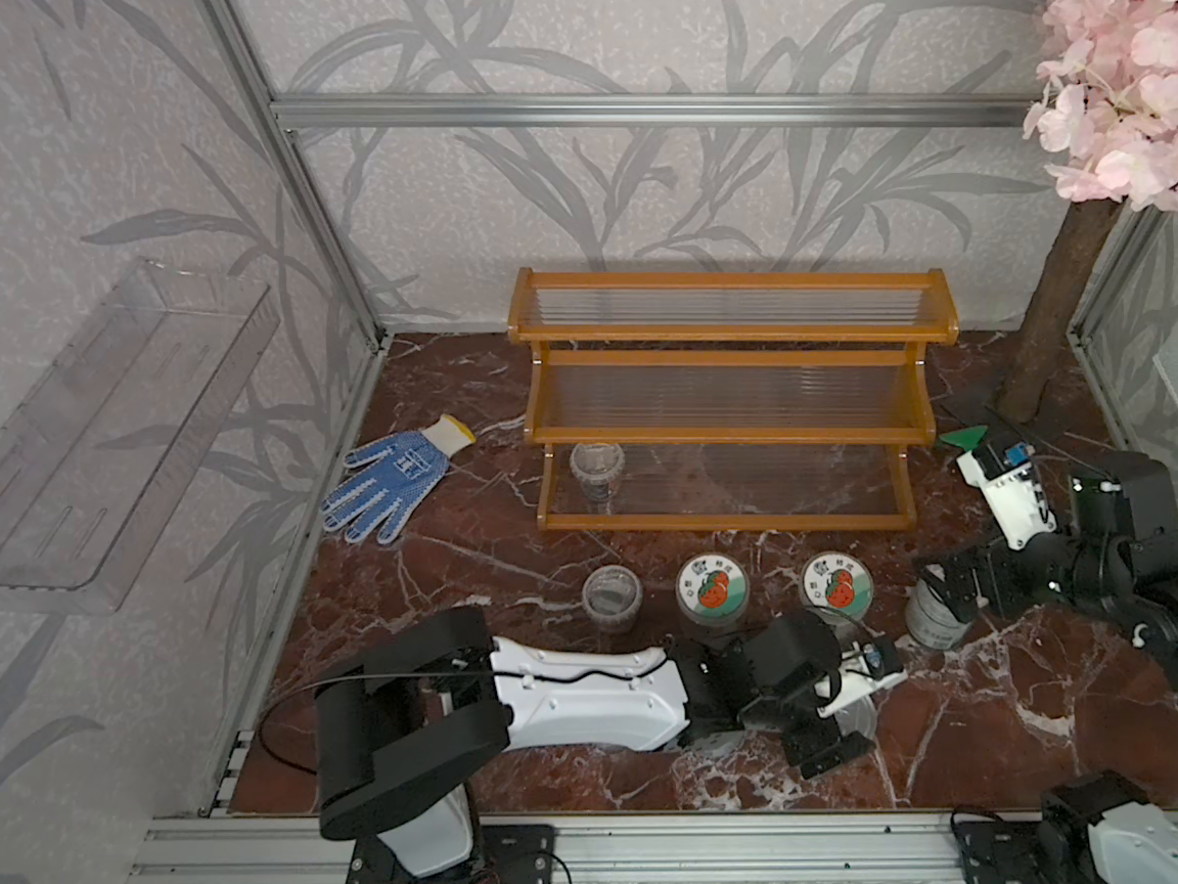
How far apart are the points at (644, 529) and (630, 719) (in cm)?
45.9
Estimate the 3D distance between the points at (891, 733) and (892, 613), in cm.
14.1
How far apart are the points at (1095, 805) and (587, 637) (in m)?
0.542
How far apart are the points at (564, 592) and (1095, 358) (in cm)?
93.9
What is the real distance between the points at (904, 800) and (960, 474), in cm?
37.8
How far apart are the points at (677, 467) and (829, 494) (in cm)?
21.5
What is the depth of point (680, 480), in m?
1.053
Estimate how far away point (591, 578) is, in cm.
88.8
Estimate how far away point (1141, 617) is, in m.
0.496
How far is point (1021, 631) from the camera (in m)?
0.912
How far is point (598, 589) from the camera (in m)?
0.885
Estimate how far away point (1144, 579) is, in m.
0.527
